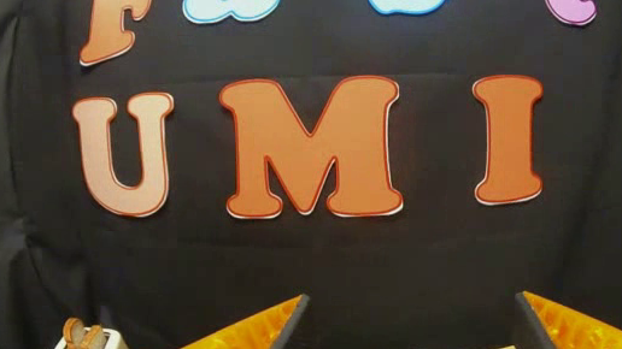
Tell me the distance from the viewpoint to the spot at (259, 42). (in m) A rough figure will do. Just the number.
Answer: 0.74
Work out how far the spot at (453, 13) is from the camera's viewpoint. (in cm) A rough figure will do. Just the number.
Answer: 70
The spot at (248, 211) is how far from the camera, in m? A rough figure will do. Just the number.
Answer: 0.78
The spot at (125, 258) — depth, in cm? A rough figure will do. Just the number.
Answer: 84
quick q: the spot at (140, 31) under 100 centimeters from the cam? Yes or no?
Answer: Yes
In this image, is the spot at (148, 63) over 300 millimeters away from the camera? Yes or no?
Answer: Yes
